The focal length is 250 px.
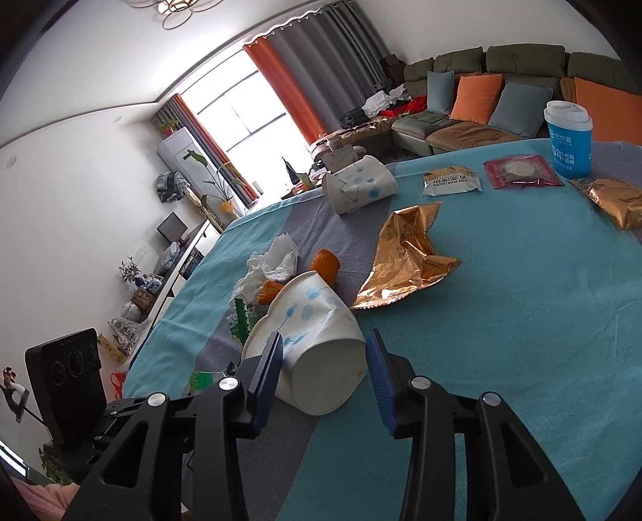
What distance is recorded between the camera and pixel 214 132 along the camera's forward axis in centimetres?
309.7

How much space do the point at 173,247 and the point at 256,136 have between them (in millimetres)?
2149

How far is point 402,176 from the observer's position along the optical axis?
279mm

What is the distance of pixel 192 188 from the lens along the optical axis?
9.430 feet

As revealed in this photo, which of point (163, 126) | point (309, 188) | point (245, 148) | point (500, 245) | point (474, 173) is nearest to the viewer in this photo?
point (500, 245)

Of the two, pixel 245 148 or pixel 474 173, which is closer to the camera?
pixel 474 173

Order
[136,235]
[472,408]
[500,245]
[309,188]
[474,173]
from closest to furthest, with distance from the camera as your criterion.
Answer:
1. [472,408]
2. [500,245]
3. [474,173]
4. [309,188]
5. [136,235]

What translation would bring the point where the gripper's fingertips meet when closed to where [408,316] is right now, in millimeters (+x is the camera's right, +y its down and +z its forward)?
(58, -9, 34)

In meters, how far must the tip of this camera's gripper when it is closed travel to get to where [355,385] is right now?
0.04

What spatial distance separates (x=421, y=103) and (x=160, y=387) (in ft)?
8.31

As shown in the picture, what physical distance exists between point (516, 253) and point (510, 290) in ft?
0.12

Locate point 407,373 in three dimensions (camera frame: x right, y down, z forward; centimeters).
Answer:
(3.1, 3.5, 8.1)

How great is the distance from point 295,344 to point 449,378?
8.9cm

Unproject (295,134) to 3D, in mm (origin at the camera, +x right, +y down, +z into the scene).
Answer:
(-413, -2159, 3276)

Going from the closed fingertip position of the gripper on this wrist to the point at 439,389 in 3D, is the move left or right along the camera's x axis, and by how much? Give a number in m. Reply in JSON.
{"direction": "right", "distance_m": 0.038}

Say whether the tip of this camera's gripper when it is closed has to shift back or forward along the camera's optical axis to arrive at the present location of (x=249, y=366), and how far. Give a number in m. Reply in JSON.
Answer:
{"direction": "back", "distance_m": 0.039}

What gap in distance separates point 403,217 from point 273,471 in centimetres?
20.8

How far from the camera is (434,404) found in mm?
63

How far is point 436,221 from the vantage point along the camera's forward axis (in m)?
0.21

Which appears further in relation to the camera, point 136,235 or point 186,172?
point 186,172

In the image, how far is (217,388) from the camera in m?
0.07

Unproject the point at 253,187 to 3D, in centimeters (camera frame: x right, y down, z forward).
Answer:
(-109.9, -142.9, 364.7)

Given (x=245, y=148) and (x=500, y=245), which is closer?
(x=500, y=245)

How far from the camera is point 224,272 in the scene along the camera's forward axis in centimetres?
35.4

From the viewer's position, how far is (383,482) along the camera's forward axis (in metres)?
0.10

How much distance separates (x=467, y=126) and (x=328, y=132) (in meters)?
2.49

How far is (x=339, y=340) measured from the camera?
0.366 ft
